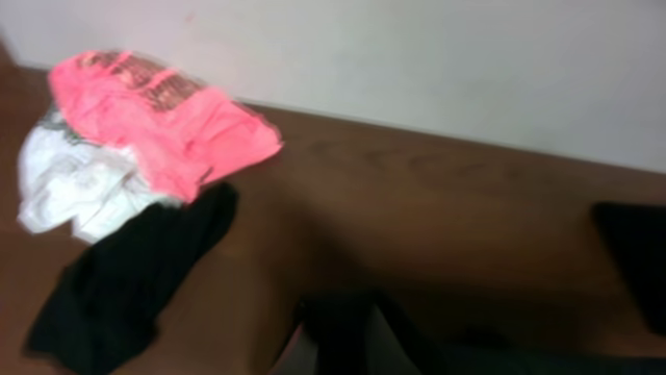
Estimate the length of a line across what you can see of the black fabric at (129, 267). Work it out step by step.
Real size ≈ 12.0 cm
Edges: (96, 245), (170, 296)
Size in the image = √((170 - 96)² + (296 - 245)²) = 90 px
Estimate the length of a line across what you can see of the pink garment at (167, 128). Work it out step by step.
Real size ≈ 35.0 cm
Edges: (61, 62), (235, 171)
Size in the image = √((235 - 61)² + (171 - 62)²) = 205 px
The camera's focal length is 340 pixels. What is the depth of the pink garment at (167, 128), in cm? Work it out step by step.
Distance from the camera = focal length · real size / size in the image = 340 · 35.0 / 205 = 58.0 cm
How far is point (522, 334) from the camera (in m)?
0.53
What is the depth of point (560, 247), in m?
0.65
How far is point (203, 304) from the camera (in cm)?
46.9
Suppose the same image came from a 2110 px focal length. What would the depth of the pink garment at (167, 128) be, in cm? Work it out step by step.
Distance from the camera = focal length · real size / size in the image = 2110 · 35.0 / 205 = 360.2 cm
